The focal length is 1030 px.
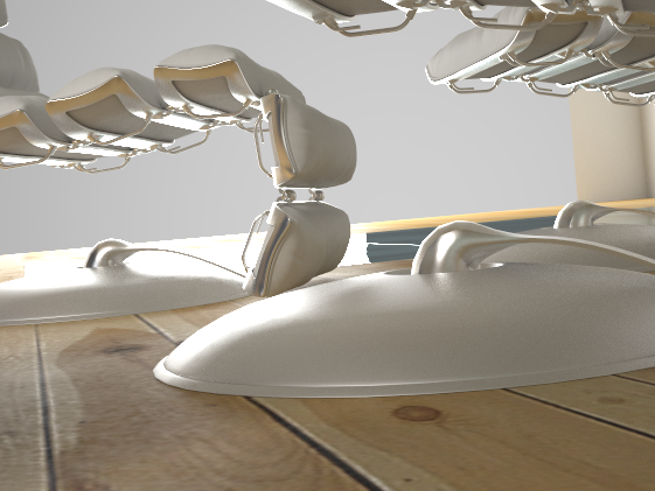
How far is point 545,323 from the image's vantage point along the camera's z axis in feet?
2.50

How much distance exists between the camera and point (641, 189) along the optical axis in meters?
8.30

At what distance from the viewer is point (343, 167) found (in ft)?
5.92

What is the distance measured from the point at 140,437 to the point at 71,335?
27.6 inches

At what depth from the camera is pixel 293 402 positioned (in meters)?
0.73

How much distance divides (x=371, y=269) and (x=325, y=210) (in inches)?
12.1

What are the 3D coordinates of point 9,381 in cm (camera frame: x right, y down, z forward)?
(-28, 12, 96)

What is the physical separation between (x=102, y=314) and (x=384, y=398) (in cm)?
91

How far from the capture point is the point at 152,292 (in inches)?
63.0

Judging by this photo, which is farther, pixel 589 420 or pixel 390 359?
pixel 390 359

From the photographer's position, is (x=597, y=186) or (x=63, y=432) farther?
(x=597, y=186)

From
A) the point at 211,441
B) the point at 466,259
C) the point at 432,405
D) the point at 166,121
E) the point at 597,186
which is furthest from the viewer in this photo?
the point at 597,186

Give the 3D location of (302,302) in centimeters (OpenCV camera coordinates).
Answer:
(-2, 5, 90)

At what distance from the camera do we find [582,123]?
8.15m

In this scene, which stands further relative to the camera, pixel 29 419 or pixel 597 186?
pixel 597 186

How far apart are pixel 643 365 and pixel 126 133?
3.86 feet

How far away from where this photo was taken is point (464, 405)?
2.17 ft

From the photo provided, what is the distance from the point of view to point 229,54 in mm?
1482

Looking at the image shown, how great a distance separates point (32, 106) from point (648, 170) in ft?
24.3

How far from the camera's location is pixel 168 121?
1.72 m

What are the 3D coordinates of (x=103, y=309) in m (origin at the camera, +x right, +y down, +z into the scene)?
(-0.33, 0.09, 1.55)

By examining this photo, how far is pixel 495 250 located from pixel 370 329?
206 millimetres

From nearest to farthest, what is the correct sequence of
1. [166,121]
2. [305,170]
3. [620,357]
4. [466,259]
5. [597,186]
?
[620,357], [466,259], [305,170], [166,121], [597,186]
